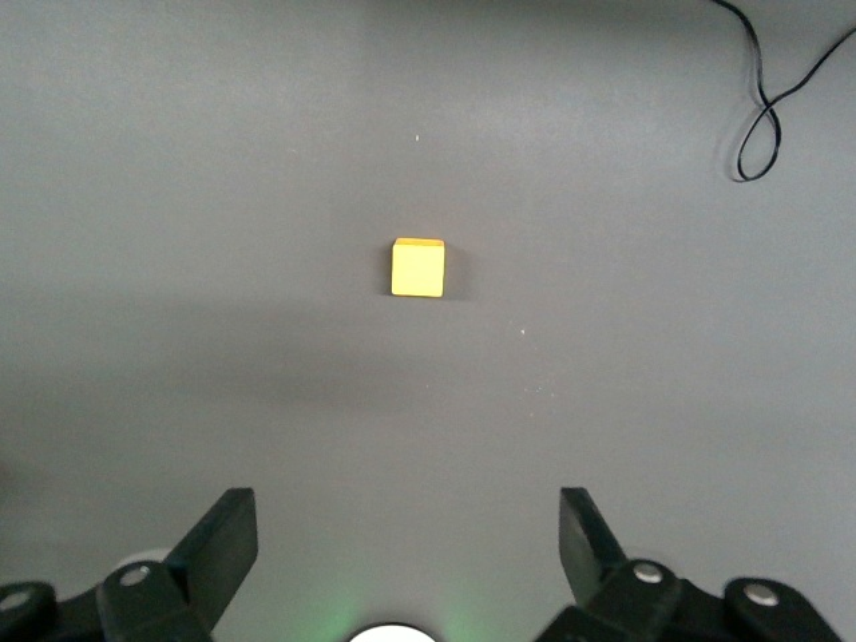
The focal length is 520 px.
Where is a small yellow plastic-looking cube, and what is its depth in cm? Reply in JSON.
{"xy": [417, 257], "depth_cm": 50.4}
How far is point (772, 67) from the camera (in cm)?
50.2
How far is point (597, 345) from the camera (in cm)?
58.2
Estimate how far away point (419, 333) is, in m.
0.58
